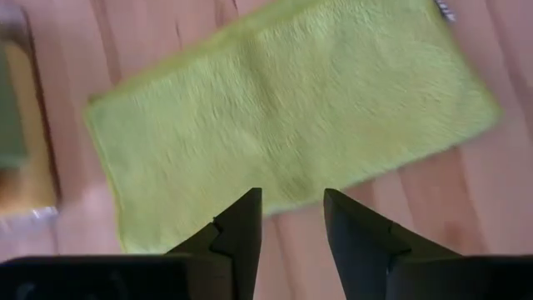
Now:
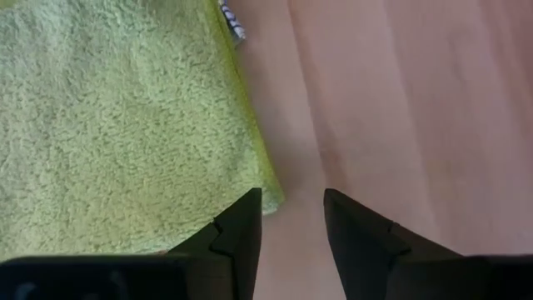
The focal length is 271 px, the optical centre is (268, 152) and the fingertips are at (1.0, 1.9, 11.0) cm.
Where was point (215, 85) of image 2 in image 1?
[442, 51]
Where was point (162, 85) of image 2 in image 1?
[400, 57]
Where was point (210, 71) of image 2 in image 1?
[437, 43]
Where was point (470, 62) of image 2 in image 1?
out of view
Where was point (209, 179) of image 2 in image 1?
[443, 113]
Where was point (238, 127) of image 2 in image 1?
[464, 75]
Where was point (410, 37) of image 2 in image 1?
out of view
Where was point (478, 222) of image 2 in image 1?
out of view
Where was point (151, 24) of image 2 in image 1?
[389, 19]
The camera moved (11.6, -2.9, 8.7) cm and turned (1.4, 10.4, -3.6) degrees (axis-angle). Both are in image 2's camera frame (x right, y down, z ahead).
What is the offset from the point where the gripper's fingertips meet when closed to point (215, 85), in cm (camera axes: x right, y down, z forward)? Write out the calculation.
Same point in image 1: (442, 51)
Lens distortion: small
Corrected for the turn = (442, 51) rotated by (-1.4, -10.4, 3.6) degrees = (383, 76)
Shift in x = 383 - 215 = 168 px
Pixels from centre = 383 - 268 = 115 px
Depth = (focal length * move right - pixels from centre * move ahead) / shift = (271 * 11.6 - 115 * 8.7) / 168 = (3143.6 - 1000.5) / 168 = 2143.1 / 168 = 12.8 cm
Right of the camera = (x - centre x) * depth / focal length = (215 - 268) * 12.8 / 271 = -2.5 cm
Down from the camera = (y - centre y) * depth / focal length = (85 - 152) * 12.8 / 271 = -3.2 cm
From the fingertips = (right, down, depth) - fingertips = (-2.5, -3.2, 12.8) - (1.0, 1.9, 11.0) = (-3.5, -5.1, 1.8) cm
Between the fingers? no
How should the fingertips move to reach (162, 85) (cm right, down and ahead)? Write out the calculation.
Same point in image 1: (400, 57)
Lens distortion: small
Corrected for the turn = (400, 57) rotated by (-1.4, -10.4, 3.6) degrees = (348, 77)
Shift in x = 348 - 162 = 186 px
Pixels from centre = 348 - 268 = 80 px
Depth = (focal length * move right - pixels from centre * move ahead) / shift = (271 * 11.6 - 80 * 8.7) / 186 = (3143.6 - 696) / 186 = 2447.6 / 186 = 13.2 cm
Right of the camera = (x - centre x) * depth / focal length = (162 - 268) * 13.2 / 271 = -5.2 cm
Down from the camera = (y - centre y) * depth / focal length = (85 - 152) * 13.2 / 271 = -3.3 cm
From the fingertips = (right, down, depth) - fingertips = (-5.2, -3.3, 13.2) - (1.0, 1.9, 11.0) = (-6.2, -5.2, 2.2) cm
Between the fingers? no
